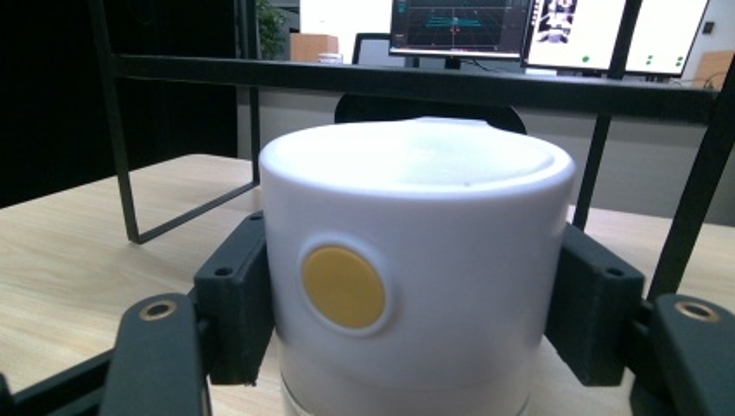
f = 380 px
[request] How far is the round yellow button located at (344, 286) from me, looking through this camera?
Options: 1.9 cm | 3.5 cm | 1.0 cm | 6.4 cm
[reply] 6.4 cm
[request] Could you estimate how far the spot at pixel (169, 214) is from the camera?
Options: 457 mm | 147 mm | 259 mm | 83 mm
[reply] 457 mm
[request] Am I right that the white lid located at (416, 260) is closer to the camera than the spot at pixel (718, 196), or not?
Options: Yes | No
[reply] Yes
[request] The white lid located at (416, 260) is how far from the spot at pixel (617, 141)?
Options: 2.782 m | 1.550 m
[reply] 1.550 m
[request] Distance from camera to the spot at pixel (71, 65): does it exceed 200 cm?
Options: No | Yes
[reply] No
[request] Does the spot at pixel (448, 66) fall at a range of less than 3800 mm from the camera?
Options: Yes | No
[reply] Yes
